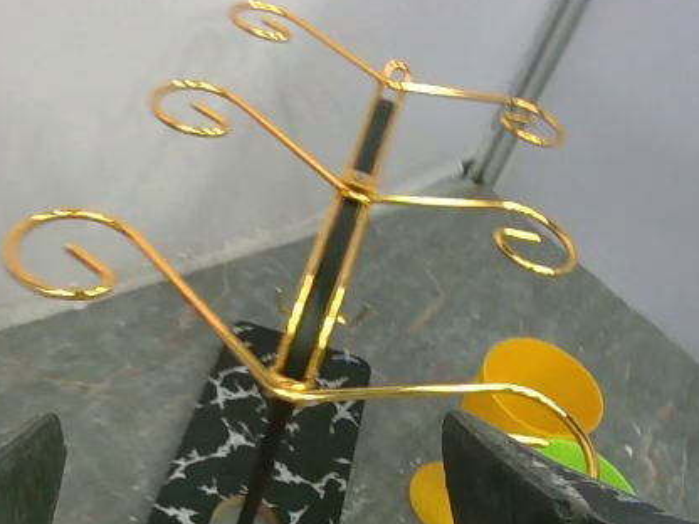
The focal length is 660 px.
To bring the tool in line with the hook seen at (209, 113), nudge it left.
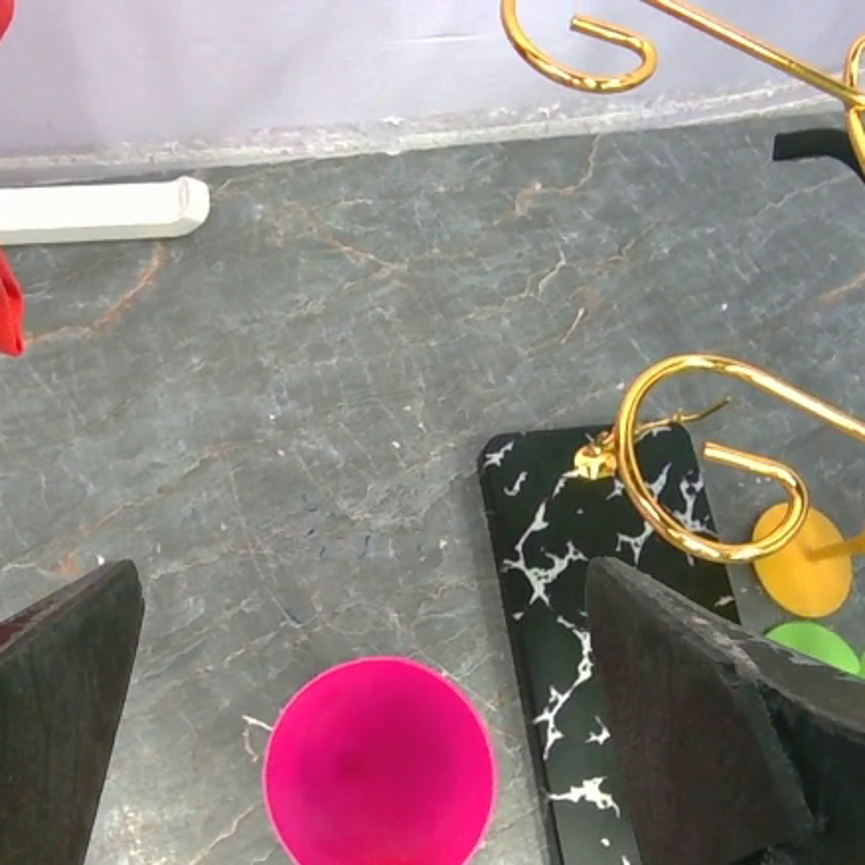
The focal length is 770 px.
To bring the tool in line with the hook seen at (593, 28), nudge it right.
